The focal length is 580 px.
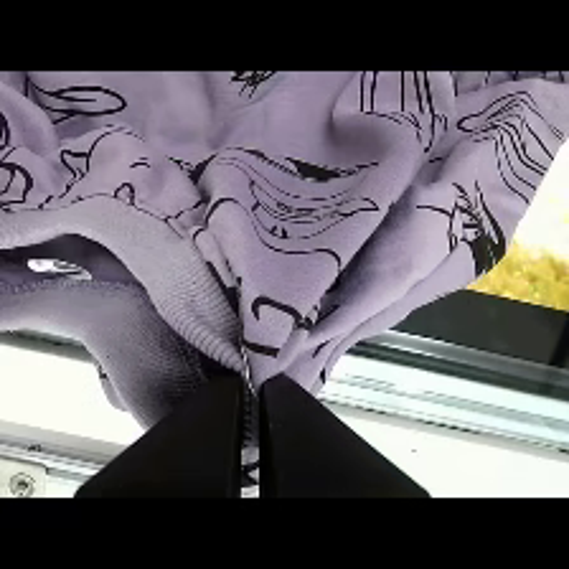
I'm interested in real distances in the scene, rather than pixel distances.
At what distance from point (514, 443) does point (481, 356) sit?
0.248ft

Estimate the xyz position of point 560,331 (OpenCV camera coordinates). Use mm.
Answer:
(218, 12, 407)

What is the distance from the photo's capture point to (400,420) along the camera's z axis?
0.435m

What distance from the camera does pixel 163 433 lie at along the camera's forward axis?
11.6 centimetres

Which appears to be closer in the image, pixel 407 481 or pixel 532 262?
pixel 407 481

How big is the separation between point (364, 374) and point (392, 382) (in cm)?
2.1

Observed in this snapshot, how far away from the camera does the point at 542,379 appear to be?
0.419m

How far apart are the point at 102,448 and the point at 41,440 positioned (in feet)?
0.156

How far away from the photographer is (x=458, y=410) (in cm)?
43.0

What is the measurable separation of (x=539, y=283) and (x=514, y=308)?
0.92 inches

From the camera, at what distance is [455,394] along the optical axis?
1.399 ft

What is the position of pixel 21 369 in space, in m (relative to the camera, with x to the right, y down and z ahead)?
(-0.168, 0.041, 0.436)

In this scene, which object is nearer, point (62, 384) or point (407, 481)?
point (407, 481)

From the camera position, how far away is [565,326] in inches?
15.98

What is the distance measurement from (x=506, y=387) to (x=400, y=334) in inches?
3.47

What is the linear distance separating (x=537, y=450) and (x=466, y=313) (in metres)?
0.124

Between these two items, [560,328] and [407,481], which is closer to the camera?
[407,481]

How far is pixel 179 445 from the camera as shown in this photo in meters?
0.111

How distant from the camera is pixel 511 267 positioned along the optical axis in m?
0.393

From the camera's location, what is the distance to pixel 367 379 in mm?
427

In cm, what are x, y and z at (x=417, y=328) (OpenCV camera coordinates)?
(12.1, 1.0, 41.3)
